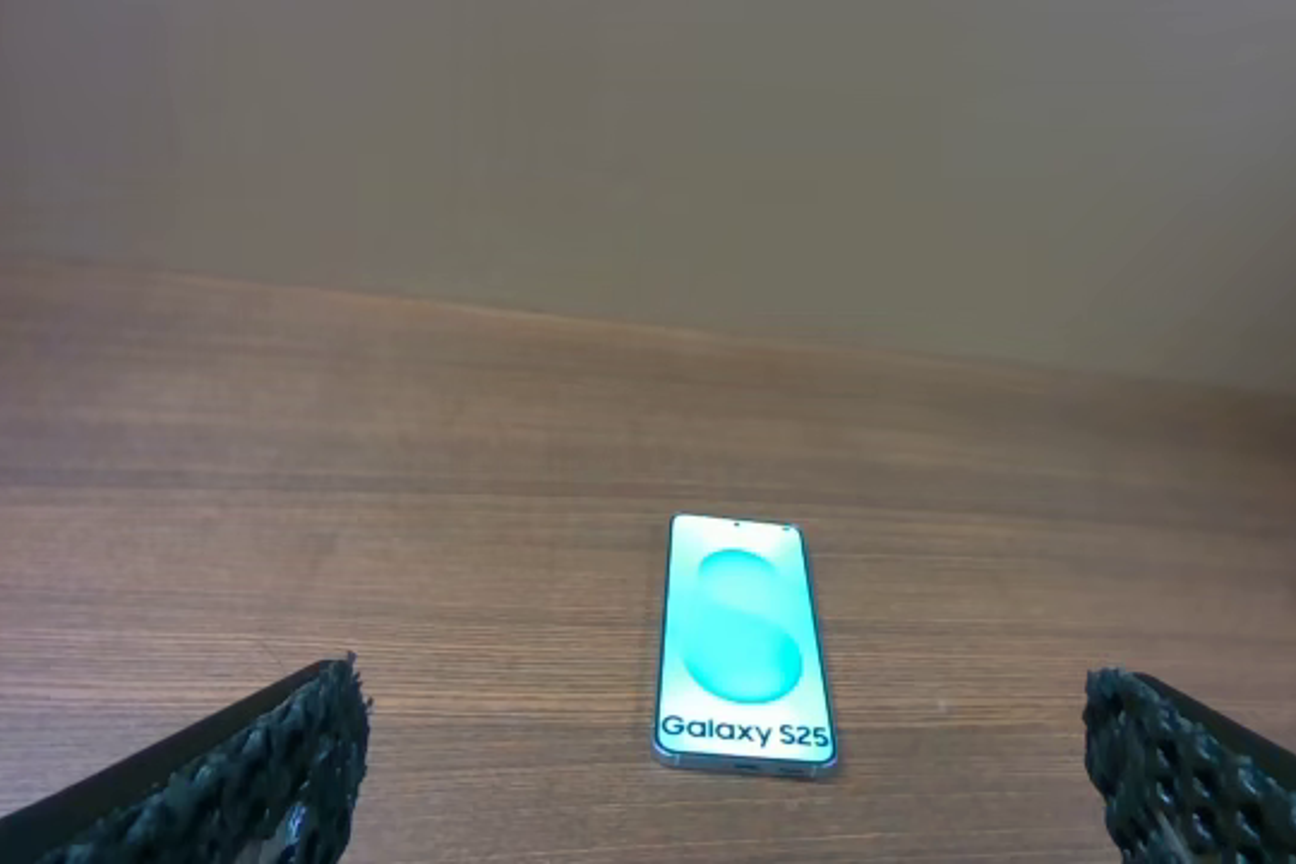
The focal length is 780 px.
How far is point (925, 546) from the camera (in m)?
0.428
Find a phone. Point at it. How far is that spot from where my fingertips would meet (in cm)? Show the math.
Where the fingertips would meet: pixel (735, 709), depth ~ 9.5 cm
Phone: pixel (745, 704), depth ~ 30.8 cm
Ahead = object depth - fingertip depth = 30.8 - 9.5 = 21.3 cm
Right of the fingertips ~ 0.2 cm
Down from the fingertips ~ 7.3 cm
Distance = sqrt(ahead**2 + right**2 + down**2) = sqrt(21.3**2 + 0.2**2 + 7.3**2) = 22.5 cm
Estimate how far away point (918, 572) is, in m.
0.407
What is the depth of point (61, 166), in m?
0.495
